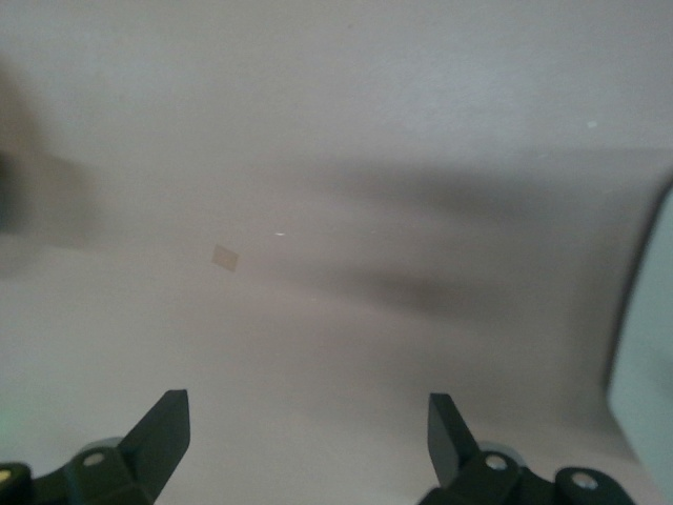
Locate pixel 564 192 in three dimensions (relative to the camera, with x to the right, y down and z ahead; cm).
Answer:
(18.9, -5.2, 34.0)

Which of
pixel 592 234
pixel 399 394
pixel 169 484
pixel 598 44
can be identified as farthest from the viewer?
pixel 169 484

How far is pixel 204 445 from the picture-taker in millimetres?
533

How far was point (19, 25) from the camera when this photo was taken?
0.436 m

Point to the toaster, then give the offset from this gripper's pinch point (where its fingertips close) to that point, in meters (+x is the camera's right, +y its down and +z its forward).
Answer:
(650, 358), offset (0.242, 0.018, 0.136)

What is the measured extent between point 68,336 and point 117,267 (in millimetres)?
147

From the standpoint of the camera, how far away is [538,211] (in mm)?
350

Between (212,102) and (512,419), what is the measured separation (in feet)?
1.434

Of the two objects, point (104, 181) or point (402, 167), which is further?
point (104, 181)

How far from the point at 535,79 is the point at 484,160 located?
7.3 cm

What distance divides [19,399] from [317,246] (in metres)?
0.553

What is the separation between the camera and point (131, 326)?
0.510 meters

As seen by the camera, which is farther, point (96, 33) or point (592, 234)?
point (96, 33)

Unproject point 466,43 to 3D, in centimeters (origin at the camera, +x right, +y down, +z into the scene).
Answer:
(10.4, -17.2, 33.0)

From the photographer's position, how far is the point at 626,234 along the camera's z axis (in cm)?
33.6

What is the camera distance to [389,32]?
1.124 feet

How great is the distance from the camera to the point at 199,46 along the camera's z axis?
1.278ft

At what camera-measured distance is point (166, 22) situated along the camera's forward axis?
39.1 cm
